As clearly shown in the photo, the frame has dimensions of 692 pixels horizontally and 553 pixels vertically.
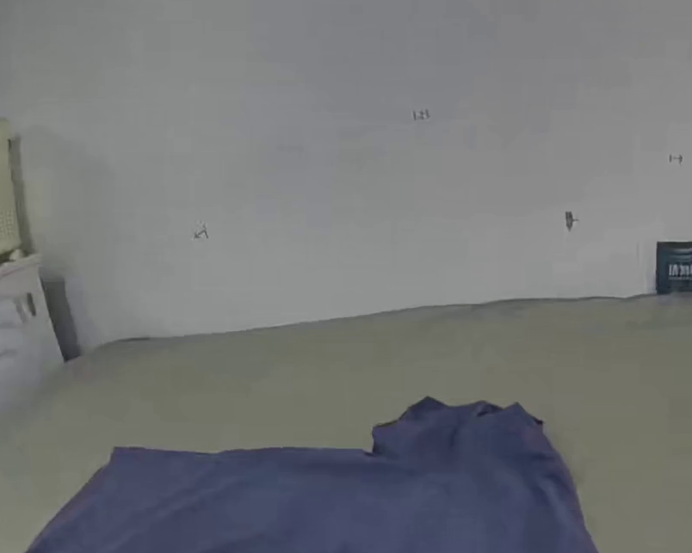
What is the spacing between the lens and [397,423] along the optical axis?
0.53m

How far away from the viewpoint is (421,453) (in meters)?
0.48

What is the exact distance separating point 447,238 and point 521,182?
0.22 meters

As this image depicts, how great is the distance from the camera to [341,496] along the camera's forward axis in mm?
444

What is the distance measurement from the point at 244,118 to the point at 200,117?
144 millimetres

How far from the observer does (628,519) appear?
326mm

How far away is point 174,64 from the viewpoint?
1328 mm

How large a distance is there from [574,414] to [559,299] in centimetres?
56.6

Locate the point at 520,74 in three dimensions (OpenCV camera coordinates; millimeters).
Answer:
(364, -492, 1064)

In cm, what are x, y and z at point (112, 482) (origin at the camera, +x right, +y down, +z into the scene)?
(-33.9, 24.6, 60.4)

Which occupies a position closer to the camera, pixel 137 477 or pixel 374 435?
pixel 374 435

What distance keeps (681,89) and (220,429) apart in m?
1.19

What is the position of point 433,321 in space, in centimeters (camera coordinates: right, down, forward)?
(18.2, 9.3, 102.0)

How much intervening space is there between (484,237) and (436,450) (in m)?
0.77

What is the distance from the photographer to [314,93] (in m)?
1.22

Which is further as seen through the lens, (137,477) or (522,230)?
(522,230)

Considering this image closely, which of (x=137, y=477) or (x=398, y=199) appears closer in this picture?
(x=137, y=477)

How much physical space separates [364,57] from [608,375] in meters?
0.95

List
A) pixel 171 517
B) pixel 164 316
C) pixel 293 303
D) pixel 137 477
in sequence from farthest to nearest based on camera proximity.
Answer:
pixel 164 316 → pixel 293 303 → pixel 137 477 → pixel 171 517

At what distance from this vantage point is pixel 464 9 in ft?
3.53

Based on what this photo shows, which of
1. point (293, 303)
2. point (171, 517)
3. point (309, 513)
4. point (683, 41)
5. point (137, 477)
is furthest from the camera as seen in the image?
point (293, 303)

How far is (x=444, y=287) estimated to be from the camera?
3.958 feet

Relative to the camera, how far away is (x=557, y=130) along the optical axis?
1.06 metres
